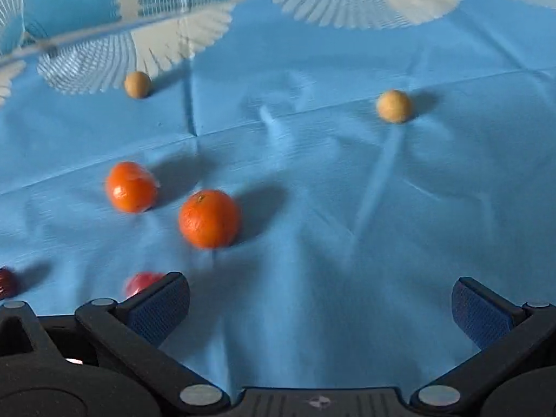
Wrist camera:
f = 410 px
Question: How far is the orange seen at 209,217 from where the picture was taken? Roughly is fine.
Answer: Somewhere near 23 cm.

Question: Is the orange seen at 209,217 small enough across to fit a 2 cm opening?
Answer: no

